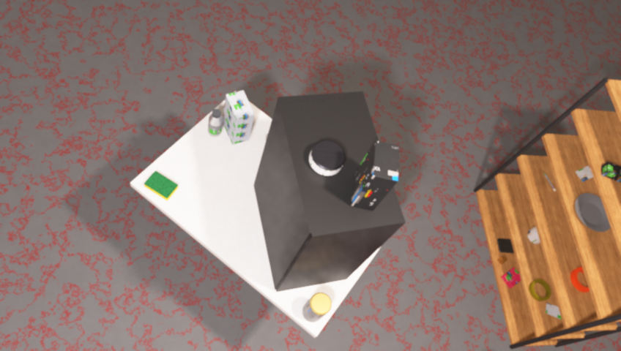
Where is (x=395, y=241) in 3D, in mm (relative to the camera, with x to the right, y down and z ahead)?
(432, 336, 2589)

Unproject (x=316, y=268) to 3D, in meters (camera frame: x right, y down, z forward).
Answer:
(0.017, 0.260, 1.437)

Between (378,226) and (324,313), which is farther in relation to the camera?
(324,313)

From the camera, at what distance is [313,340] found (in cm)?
227.8

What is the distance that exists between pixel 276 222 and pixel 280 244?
0.064 metres

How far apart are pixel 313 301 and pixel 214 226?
1.350 ft

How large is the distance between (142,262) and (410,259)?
1281 millimetres

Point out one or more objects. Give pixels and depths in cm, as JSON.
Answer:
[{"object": "can", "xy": [326, 157], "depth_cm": 122.2}, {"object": "box", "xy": [375, 175], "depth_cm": 107.5}, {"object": "sponge", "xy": [161, 185], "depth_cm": 165.1}, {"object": "bottle", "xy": [215, 123], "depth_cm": 172.7}]

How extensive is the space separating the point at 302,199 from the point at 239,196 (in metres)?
0.570

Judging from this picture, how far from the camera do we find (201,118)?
266.3cm

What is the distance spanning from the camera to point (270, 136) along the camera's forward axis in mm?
1429

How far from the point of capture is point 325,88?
115.41 inches

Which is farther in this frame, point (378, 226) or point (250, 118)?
point (250, 118)

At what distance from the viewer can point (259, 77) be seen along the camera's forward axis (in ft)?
9.397

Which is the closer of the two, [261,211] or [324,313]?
[324,313]

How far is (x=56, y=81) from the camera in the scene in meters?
2.576

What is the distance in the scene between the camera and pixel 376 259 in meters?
2.520

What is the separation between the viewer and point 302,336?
89.55 inches
